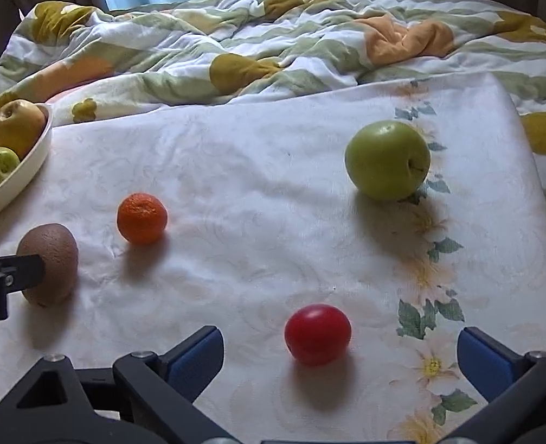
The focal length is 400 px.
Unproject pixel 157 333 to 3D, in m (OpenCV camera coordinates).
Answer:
(-0.070, 0.065, 0.228)

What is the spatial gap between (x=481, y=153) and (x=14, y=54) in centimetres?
130.5

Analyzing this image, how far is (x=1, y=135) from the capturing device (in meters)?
0.358

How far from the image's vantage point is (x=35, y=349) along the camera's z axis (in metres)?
0.235

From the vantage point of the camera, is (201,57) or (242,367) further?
(201,57)

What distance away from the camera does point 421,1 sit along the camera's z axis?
38.60 inches

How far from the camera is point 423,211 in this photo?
0.250 metres

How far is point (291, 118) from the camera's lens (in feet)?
1.135

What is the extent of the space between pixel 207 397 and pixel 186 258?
0.317 ft

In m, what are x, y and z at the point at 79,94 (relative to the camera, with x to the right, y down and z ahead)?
(-0.453, -0.290, 0.821)

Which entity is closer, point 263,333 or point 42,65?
point 263,333

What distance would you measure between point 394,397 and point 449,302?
0.062 m

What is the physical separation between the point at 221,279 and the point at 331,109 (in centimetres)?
18.9

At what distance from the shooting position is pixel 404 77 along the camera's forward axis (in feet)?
2.394

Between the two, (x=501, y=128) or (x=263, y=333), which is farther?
(x=501, y=128)

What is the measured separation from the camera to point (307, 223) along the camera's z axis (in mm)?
263

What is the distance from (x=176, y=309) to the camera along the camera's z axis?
0.779 feet

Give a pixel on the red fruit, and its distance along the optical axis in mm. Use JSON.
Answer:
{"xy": [318, 334], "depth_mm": 186}
